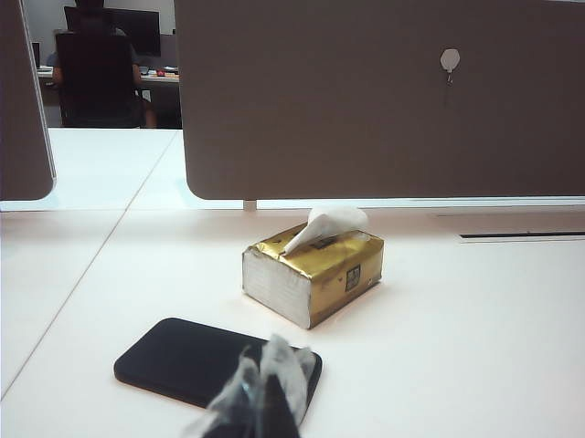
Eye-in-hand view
<question>Is the spot at (455, 306) nearer than 100 centimetres to the camera or not? Return JSON.</question>
<answer>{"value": true}</answer>
<question>How far is it from the spot at (441, 395) over to the spot at (83, 341), in centimeters? Return JSON.</question>
<answer>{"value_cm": 31.7}</answer>
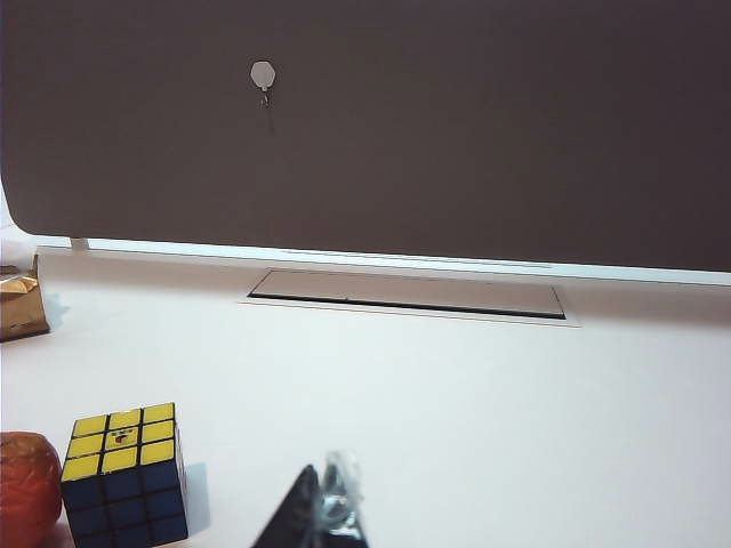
<question>Is the spot at (149, 268) nearer than 30 centimetres to the camera or not? Return JSON.</question>
<answer>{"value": false}</answer>
<question>How far is it from the spot at (498, 317) over to the spot at (408, 359), in centimeters? Return JSON.</question>
<answer>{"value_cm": 13.8}</answer>
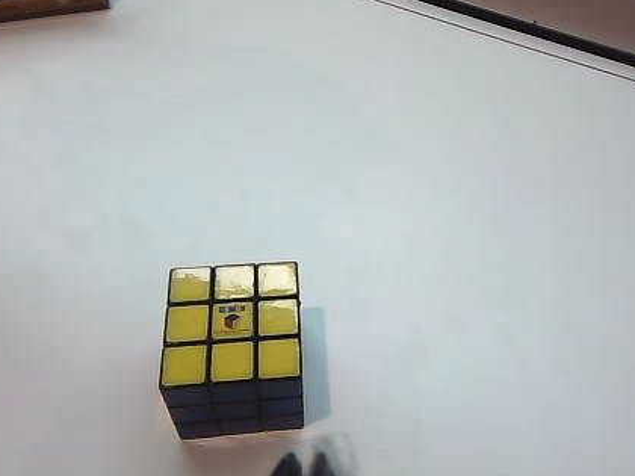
<question>Is the spot at (469, 88) nearer than 20 centimetres to the camera or not? Return JSON.</question>
<answer>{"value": false}</answer>
<question>How far is it from the spot at (238, 166) over to the spot at (469, 88), in centimeters? Return JSON.</question>
<answer>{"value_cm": 16.9}</answer>
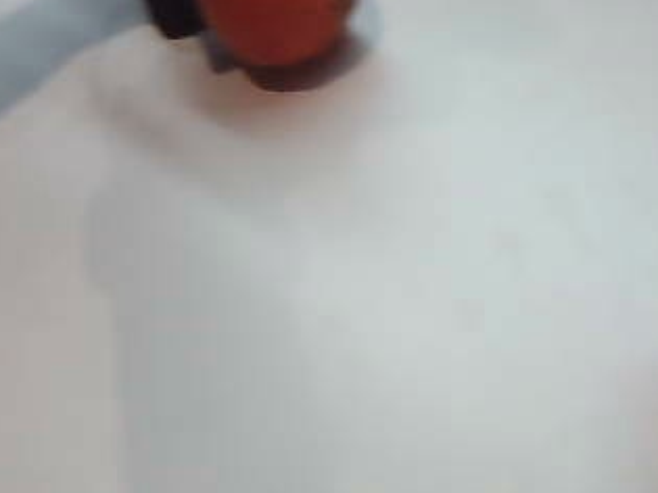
<question>Is the spot at (377, 414) nearer than 50 centimetres to the camera or not? Return JSON.</question>
<answer>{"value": true}</answer>
<question>How far is it from the spot at (408, 26) over to the spot at (295, 205), in centimeters? Return JSON.</question>
<answer>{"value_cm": 11.4}</answer>
